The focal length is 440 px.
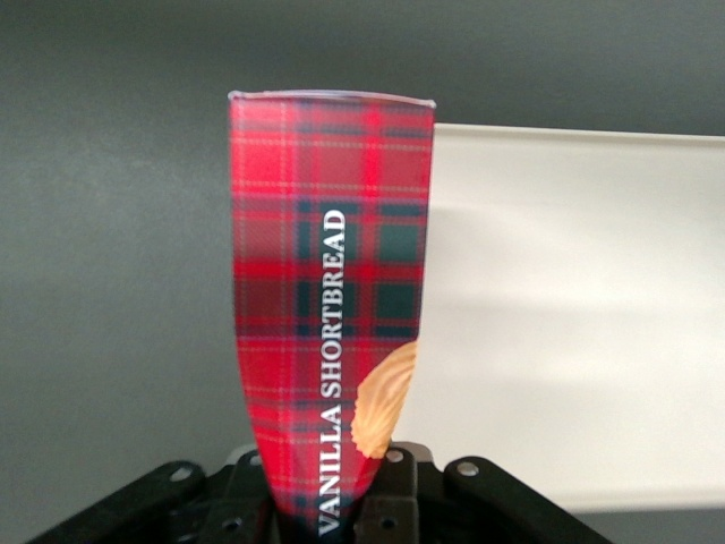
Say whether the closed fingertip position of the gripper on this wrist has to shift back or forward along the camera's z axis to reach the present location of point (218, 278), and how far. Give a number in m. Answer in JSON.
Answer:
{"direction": "forward", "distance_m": 0.125}

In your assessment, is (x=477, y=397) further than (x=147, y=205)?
Yes

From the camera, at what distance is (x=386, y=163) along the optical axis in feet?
0.292

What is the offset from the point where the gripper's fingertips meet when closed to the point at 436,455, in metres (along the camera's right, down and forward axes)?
(0.062, 0.072, 0.145)

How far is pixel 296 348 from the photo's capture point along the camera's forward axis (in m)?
0.097

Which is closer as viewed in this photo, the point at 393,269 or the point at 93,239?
the point at 393,269

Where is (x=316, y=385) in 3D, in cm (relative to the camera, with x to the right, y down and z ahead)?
(-1.1, 2.4, 9.8)

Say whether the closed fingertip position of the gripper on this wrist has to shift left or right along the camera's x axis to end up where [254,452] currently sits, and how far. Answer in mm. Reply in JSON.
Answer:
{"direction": "left", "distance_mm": 18}

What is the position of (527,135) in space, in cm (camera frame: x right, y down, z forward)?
(11.1, -9.8, 30.0)

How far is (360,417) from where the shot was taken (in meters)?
0.099

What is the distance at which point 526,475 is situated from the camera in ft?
1.038

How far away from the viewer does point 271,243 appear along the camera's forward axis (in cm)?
9.3

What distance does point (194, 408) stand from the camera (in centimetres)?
29.3

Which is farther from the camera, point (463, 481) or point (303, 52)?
point (303, 52)

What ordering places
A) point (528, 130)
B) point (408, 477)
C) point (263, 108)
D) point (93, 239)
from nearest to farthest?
point (263, 108)
point (408, 477)
point (93, 239)
point (528, 130)

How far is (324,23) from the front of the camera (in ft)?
0.931

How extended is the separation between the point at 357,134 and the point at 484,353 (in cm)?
24.9

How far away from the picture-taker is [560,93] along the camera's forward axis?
0.988 feet

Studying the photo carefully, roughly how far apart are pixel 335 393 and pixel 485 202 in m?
0.234

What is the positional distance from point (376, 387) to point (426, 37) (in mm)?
268

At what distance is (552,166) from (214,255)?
9.34 inches

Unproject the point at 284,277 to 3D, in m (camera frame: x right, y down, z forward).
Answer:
(-0.017, 0.000, 0.095)

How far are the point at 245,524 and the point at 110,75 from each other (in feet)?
0.957

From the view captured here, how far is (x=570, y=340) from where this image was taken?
0.313 meters

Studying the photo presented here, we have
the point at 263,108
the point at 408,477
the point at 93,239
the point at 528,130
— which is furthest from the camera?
the point at 528,130

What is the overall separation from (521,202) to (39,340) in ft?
1.088

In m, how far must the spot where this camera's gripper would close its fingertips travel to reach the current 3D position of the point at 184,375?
0.168
